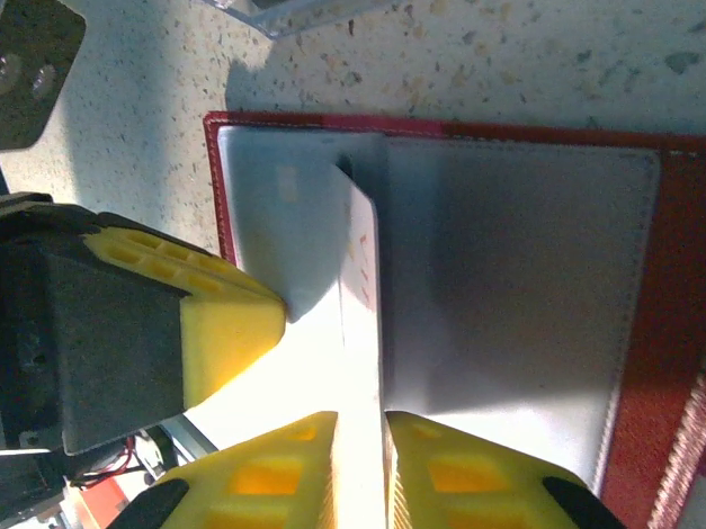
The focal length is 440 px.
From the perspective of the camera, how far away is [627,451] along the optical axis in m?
0.091

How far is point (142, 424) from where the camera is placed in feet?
0.403

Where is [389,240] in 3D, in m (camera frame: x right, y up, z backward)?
(0.010, 0.006, -0.118)

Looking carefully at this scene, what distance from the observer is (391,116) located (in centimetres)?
11.0

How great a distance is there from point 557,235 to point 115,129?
0.232 metres

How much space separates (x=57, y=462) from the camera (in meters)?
0.365

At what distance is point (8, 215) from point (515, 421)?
14.6cm

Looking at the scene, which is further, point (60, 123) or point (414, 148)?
point (60, 123)

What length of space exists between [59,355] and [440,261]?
10.1 centimetres

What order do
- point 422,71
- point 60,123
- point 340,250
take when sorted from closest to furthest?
point 422,71, point 340,250, point 60,123

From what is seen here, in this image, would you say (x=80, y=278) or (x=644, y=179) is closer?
(x=644, y=179)

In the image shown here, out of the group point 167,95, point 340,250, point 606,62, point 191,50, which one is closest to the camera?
point 606,62

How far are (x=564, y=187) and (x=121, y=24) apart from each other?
0.657 ft

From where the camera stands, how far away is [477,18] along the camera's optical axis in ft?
0.289

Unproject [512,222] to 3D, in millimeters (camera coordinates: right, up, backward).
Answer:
(35, 9, -96)

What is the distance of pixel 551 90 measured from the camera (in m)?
0.083

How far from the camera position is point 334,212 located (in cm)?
11.9

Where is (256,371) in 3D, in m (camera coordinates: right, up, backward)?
(-0.045, -0.050, -0.204)

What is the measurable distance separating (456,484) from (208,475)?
3.9 cm

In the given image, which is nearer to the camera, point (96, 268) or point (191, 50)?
point (96, 268)

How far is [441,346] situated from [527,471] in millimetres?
54

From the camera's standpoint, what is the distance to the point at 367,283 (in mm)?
110

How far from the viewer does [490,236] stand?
10.0 centimetres
